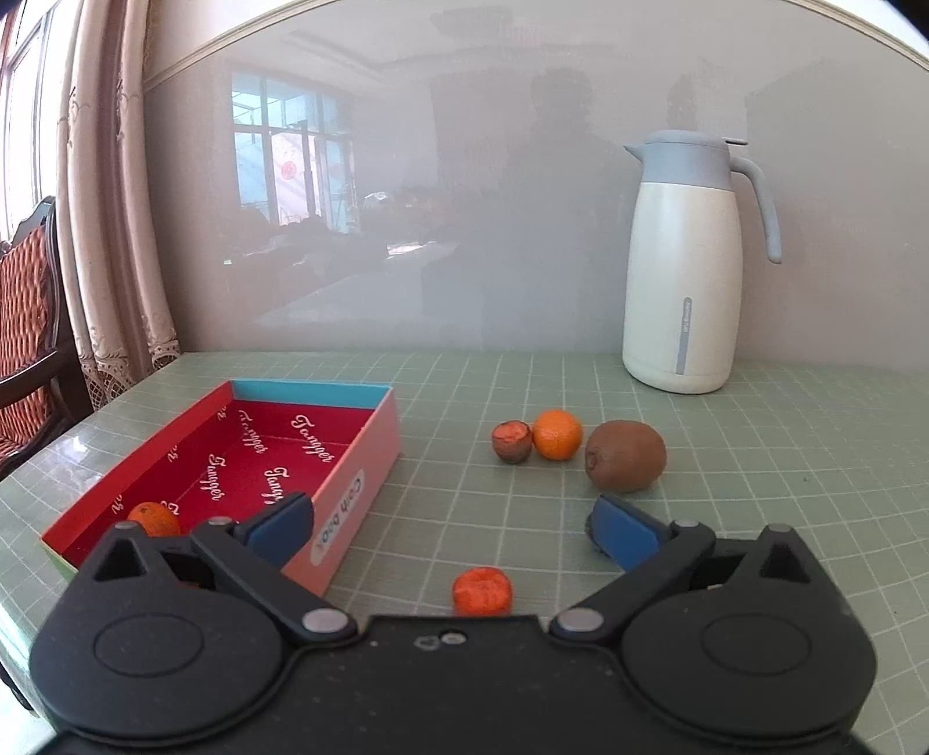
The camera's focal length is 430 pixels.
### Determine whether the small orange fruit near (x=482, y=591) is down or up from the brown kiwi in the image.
Down.

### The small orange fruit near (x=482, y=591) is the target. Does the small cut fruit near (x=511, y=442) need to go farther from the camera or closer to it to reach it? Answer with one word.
Closer.

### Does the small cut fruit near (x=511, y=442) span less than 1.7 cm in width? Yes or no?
No.

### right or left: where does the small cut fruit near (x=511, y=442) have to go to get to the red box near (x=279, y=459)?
Left.

